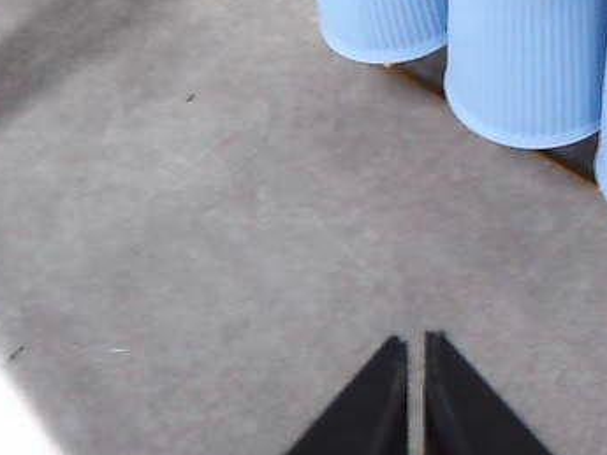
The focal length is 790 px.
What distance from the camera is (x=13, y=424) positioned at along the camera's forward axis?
380 millimetres

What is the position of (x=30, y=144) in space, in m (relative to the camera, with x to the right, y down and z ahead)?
(-0.152, -0.047, 0.471)

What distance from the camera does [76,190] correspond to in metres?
0.443

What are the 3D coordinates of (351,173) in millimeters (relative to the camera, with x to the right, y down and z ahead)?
(24, -27, 397)

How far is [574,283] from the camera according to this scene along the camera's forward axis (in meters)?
0.332

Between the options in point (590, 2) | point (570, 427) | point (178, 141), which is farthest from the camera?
point (178, 141)

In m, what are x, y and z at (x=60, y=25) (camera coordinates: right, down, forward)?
(-0.152, -0.129, 0.522)

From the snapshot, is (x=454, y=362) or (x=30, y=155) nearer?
(x=454, y=362)

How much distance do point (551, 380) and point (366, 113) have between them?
171 mm

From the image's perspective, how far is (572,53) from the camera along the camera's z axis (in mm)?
274

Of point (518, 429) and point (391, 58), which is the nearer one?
point (518, 429)

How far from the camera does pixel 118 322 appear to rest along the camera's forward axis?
392 millimetres

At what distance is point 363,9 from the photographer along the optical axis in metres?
0.336

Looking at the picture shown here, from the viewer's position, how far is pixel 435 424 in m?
0.100

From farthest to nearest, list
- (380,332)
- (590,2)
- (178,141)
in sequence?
(178,141), (380,332), (590,2)

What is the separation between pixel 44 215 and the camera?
17.32 inches

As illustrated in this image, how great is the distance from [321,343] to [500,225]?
0.097m

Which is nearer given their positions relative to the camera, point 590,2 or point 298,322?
point 590,2

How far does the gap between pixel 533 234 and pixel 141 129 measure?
226 mm

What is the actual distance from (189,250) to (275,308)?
0.059 metres

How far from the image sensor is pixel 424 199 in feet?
1.234

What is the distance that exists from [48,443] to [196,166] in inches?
5.82

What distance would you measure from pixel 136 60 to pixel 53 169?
3.22 inches
